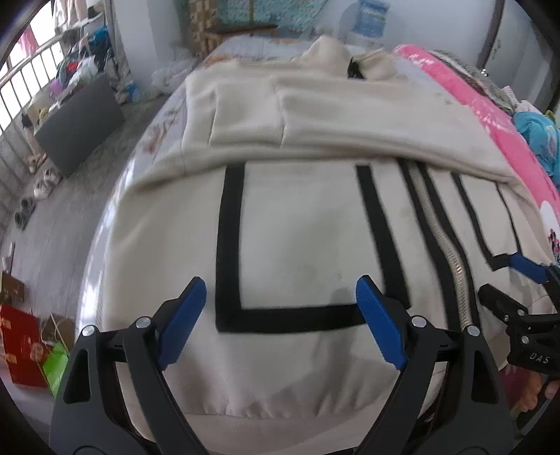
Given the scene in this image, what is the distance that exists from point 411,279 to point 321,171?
0.11 meters

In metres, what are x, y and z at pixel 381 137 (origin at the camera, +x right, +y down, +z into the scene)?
(0.093, -0.079, 0.173)

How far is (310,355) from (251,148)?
154 millimetres

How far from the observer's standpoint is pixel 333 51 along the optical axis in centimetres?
26.1

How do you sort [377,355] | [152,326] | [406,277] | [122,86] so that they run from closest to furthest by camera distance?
[152,326]
[377,355]
[406,277]
[122,86]

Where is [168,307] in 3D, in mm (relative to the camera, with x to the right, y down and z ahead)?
(-48, 36, 78)

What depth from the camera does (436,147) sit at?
0.18 meters

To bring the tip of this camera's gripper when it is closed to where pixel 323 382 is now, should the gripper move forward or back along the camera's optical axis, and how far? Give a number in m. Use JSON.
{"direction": "back", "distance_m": 0.039}

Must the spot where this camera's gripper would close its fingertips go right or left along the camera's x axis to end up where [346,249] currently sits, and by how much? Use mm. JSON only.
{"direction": "right", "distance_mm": 43}

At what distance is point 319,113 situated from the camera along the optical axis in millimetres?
192

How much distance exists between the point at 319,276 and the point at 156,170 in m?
0.14

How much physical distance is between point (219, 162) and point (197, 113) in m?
0.07

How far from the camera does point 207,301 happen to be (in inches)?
4.48

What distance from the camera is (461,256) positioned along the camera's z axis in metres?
0.13

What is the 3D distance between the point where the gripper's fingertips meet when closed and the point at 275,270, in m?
0.009

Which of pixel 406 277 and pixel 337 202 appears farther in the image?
pixel 337 202

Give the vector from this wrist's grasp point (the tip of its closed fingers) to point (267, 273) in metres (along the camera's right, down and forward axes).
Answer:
(-0.008, -0.005, -0.006)

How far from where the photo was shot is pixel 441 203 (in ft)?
0.53

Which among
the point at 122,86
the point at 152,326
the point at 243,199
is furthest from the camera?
the point at 122,86

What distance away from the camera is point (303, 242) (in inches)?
5.36

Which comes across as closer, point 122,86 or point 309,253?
point 309,253

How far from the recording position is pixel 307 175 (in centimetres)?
16.4

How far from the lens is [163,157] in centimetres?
15.0

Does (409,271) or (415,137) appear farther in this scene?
(415,137)

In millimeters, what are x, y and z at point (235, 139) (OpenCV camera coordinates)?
(-38, -69, 166)

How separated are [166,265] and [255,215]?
6.9 centimetres

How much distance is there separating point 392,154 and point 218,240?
6.85 inches
